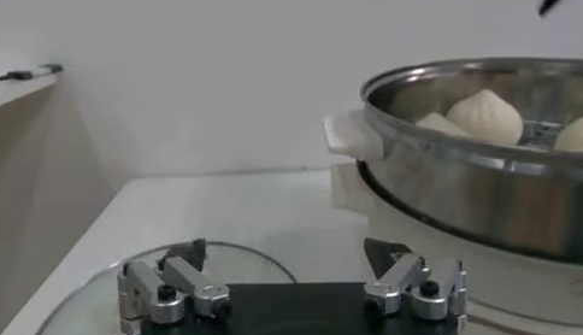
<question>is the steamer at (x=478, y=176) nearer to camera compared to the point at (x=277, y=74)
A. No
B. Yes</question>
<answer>B</answer>
